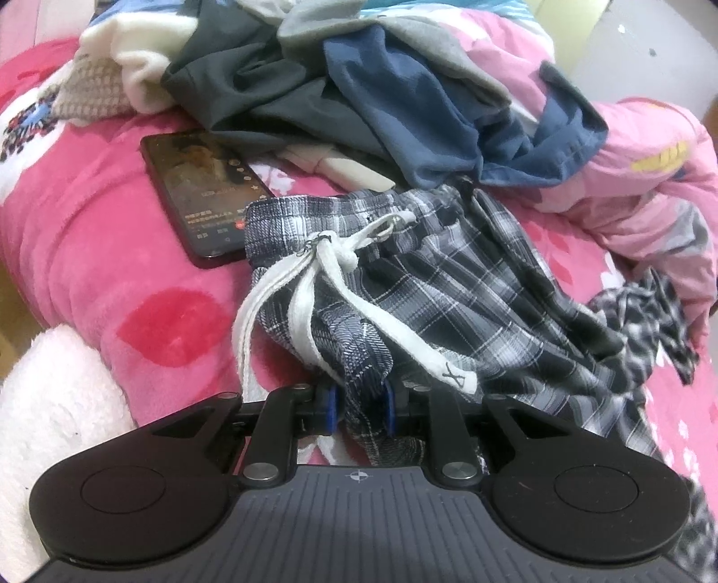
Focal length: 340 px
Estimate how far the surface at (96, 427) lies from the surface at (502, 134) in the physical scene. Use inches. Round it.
~18 inches

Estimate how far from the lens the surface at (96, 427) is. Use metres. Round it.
~0.11 metres

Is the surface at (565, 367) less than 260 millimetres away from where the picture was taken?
yes

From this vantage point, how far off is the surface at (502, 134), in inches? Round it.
~14 inches

